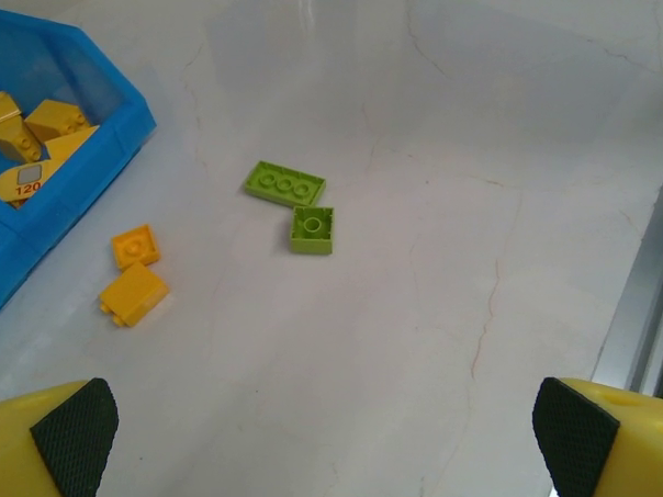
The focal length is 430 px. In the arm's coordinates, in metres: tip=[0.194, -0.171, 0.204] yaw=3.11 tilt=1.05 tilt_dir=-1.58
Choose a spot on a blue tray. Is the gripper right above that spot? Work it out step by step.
Blue tray: at (27, 57)
Where the gripper would land: (339, 486)
Offset right in the picture ~ -0.259 m
Offset up in the picture ~ 0.324 m
Picture right, in the arm's axes = (cos(yaw), sin(yaw)) = (cos(3.11), sin(3.11)) = (-1.000, 0.032)
Picture up, in the arm's axes = (-sin(yaw), cos(yaw)) = (-0.032, -1.000)
Move = offset right * picture right + offset up * picture up = -0.259 * (-1.000, 0.032) + 0.324 * (-0.032, -1.000) = (0.249, -0.332) m
Target = tip + move = (0.194, -0.171) + (0.249, -0.332) = (0.443, -0.503) m
Distance to move = sqrt(0.249**2 + (-0.332)**2) = 0.415 m
Lined up (within 0.02 m)? 0.415 >= 0.02, so no
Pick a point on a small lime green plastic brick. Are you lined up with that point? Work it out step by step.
Small lime green plastic brick: at (282, 185)
Where the gripper would land: (339, 486)
Offset right in the picture ~ -0.040 m
Offset up in the picture ~ 0.226 m
Picture right, in the arm's axes = (cos(yaw), sin(yaw)) = (cos(3.11), sin(3.11)) = (-1.000, 0.032)
Picture up, in the arm's axes = (-sin(yaw), cos(yaw)) = (-0.032, -1.000)
Move = offset right * picture right + offset up * picture up = -0.040 * (-1.000, 0.032) + 0.226 * (-0.032, -1.000) = (0.033, -0.227) m
Target = tip + move = (0.194, -0.171) + (0.033, -0.227) = (0.227, -0.398) m
Distance to move = sqrt(0.033**2 + (-0.227)**2) = 0.229 m
Lined up (within 0.02 m)? 0.229 >= 0.02, so no
